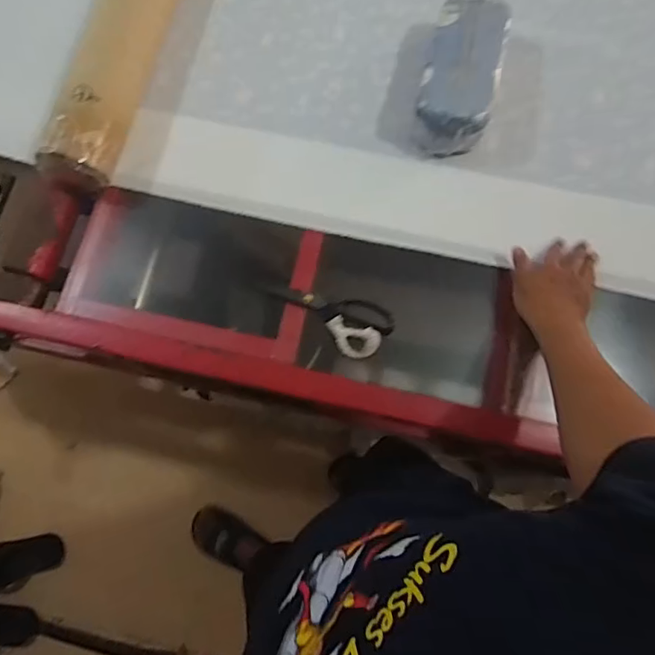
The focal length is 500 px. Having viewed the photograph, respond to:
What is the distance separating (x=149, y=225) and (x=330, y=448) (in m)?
0.837

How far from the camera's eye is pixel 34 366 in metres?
1.596

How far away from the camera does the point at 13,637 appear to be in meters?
1.426

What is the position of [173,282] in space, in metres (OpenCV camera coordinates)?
(-0.309, -0.091, 0.993)

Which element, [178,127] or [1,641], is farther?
[1,641]

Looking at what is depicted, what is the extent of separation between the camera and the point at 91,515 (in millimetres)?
1568

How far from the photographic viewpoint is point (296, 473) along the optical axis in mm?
1530

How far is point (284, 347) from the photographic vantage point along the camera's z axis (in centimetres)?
71.1

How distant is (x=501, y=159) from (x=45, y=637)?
1.695 metres

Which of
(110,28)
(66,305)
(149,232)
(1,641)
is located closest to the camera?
(66,305)

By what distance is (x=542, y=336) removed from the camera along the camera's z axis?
640 mm

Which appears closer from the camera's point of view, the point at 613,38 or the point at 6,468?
the point at 613,38

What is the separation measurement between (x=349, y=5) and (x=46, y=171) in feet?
1.874

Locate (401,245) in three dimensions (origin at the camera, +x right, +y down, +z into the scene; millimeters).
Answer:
(108, -121, 737)

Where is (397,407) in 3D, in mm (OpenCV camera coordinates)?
(96, 110, 702)

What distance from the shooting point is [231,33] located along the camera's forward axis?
2.692ft

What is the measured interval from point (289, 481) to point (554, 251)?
1.084 metres

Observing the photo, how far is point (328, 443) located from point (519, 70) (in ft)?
3.502

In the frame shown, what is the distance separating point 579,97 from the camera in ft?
2.588

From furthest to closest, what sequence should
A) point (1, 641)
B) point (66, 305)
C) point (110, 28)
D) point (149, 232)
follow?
1. point (1, 641)
2. point (149, 232)
3. point (110, 28)
4. point (66, 305)

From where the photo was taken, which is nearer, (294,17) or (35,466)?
(294,17)

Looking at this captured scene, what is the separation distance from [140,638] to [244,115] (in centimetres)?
146.0

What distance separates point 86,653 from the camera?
145.0 cm
